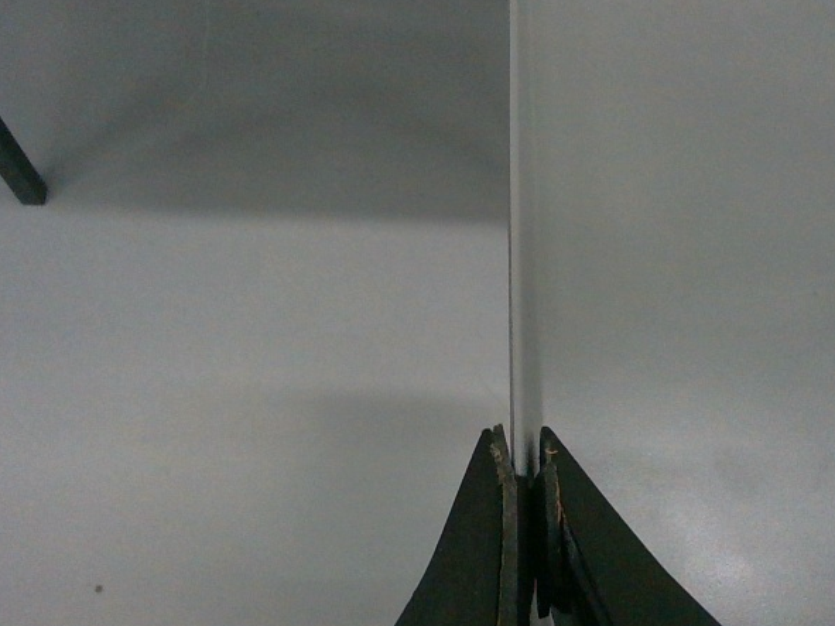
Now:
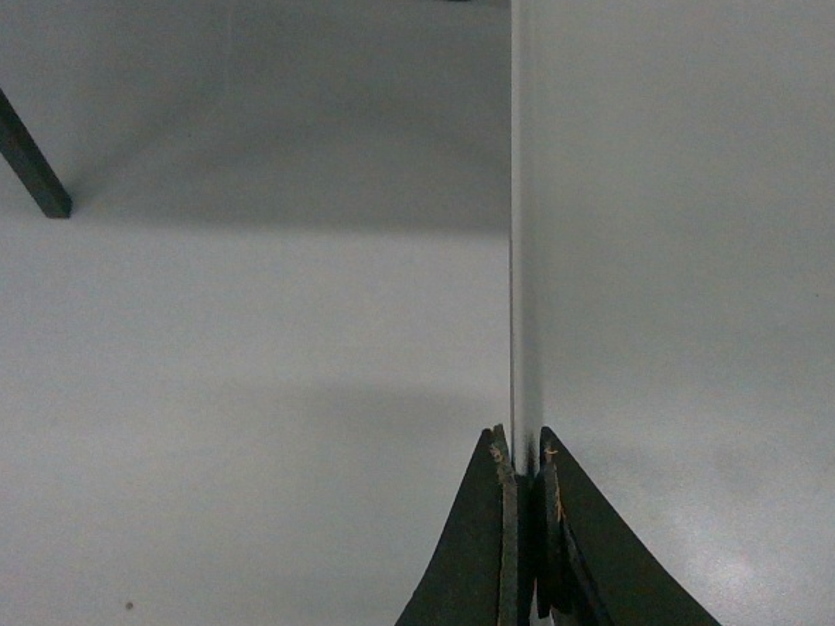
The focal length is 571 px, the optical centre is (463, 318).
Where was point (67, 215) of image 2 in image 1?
[42, 202]
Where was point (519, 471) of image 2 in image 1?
on the gripper
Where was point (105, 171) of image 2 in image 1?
[82, 161]
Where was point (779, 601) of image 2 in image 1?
moved
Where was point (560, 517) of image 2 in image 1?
on the gripper
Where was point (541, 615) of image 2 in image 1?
on the gripper
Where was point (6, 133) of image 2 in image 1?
out of view
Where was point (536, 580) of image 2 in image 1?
on the gripper
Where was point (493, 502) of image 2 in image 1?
on the gripper
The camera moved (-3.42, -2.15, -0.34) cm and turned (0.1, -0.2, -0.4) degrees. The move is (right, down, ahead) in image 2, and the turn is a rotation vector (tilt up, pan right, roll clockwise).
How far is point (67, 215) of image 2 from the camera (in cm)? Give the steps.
Same point in image 1: (42, 202)
Lens distortion: small
Corrected for the turn = (42, 202) rotated by (-0.1, 0.2, 0.4) degrees = (46, 200)
Shift in x = 46 - 67 = -21 px
Pixels from centre = 46 - 463 = -417 px
Depth = (focal length · move right - pixels from centre · move ahead) / shift = (571 · (-3.42) - (-417) · (-0.34)) / (-21) = (-1952.82 - 141.78) / (-21) = -2094.6 / (-21) = 99.7 cm
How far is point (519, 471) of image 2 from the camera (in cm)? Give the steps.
Same point in image 1: it moves with the camera, so can't triangulate
Depth ≈ 9.6 cm
